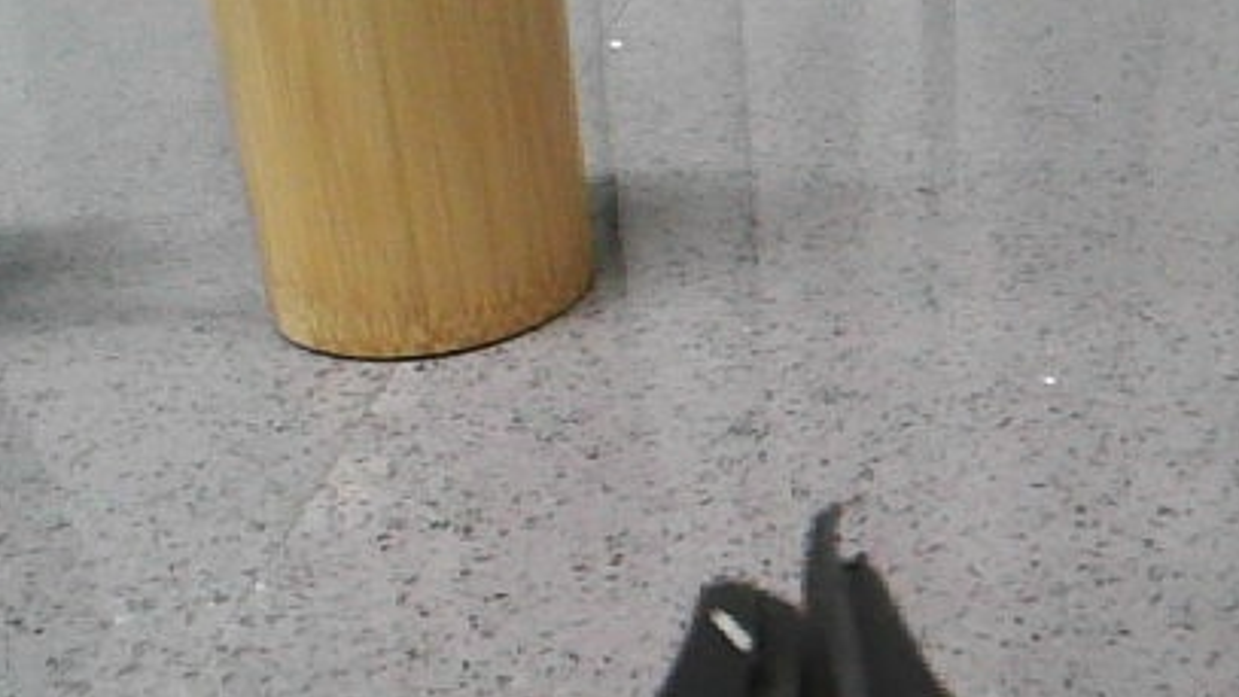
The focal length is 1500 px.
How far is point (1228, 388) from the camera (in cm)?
31.3
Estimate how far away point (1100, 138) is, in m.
0.453
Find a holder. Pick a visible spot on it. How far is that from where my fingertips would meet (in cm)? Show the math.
Where the fingertips would meet: at (805, 689), depth ≈ 11.7 cm
Holder: at (385, 41), depth ≈ 31.8 cm
Ahead = object depth − fingertip depth = 31.8 − 11.7 = 20.1 cm
Right of the fingertips ≈ -8.4 cm
Down from the fingertips ≈ -8.2 cm
Distance = √(ahead² + right² + down²) = √(20.1² + (-8.4)² + (-8.2)²) = 23.3 cm
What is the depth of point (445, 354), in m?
0.350
